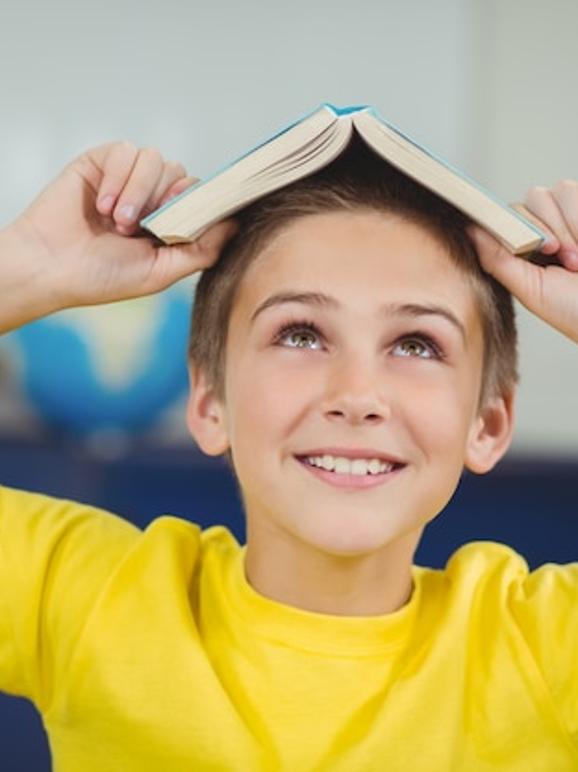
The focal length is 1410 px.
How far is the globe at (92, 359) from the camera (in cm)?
261.9
